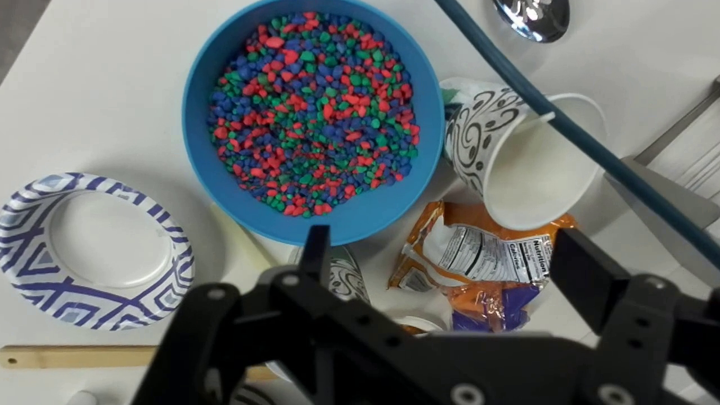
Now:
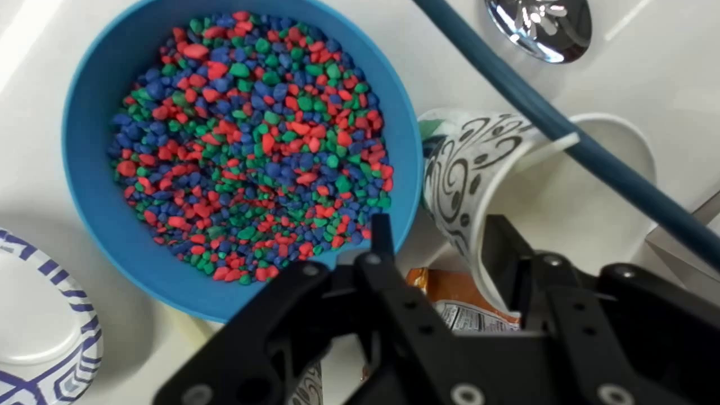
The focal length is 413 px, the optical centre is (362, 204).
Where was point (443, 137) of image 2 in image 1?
[460, 105]
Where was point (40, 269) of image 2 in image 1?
[149, 211]
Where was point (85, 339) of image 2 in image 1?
[182, 264]
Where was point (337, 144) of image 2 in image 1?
[378, 110]
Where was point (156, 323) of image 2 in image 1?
[227, 252]
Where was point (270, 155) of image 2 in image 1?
[328, 120]
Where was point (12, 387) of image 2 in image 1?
[119, 304]
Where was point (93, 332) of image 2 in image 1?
[189, 258]
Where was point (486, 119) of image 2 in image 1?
[492, 92]
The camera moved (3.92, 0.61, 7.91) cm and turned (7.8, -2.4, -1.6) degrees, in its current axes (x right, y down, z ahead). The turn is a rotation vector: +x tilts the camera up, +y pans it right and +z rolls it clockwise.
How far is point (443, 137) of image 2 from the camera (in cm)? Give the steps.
Same point in image 1: (460, 105)
Lens distortion: small
Without the rotation = (460, 105) rotated by (-7.8, 2.4, 1.6) degrees = (478, 165)
Shift in x = 478 - 443 = 35 px
Pixels from centre = 478 - 362 = 116 px
Depth = (focal length × move right - pixels from centre × move ahead) / shift = (413 × 3.92 - 116 × 7.91) / 35 = (1618.96 - 917.56) / 35 = 701.4 / 35 = 20.0 cm
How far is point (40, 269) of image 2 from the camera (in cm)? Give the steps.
Same point in image 1: (149, 211)
Lens distortion: small
Without the rotation = (149, 211) rotated by (-7.8, 2.4, 1.6) degrees = (167, 261)
Shift in x = 167 - 40 = 127 px
Pixels from centre = 167 - 362 = -195 px
Depth = (focal length × move right - pixels from centre × move ahead) / shift = (413 × 3.92 - (-195) × 7.91) / 127 = (1618.96 - (-1542.45)) / 127 = 3161.41 / 127 = 24.9 cm
